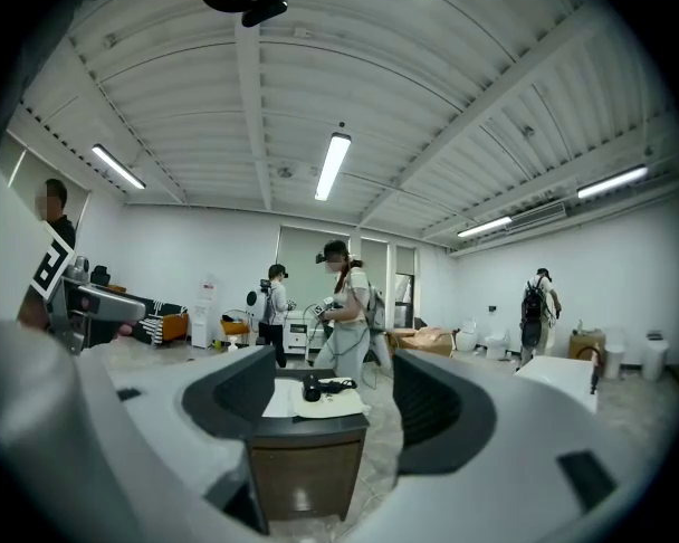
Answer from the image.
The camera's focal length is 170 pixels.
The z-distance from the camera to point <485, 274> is 3.58 m.
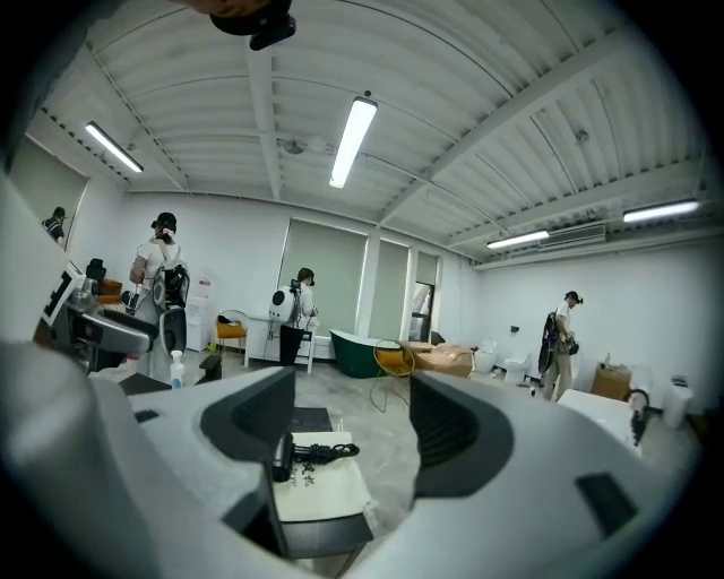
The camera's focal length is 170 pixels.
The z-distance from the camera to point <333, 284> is 3.15 m.
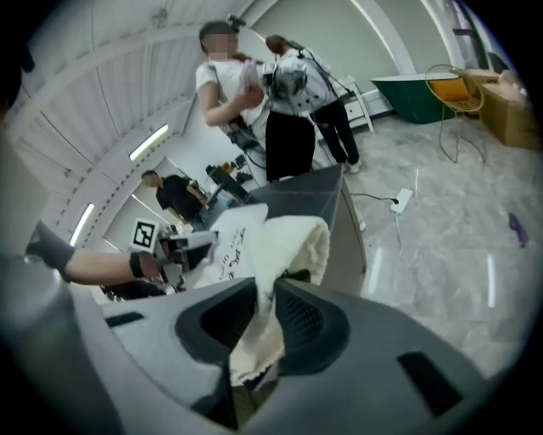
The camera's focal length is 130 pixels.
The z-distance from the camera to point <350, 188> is 1.11 m.
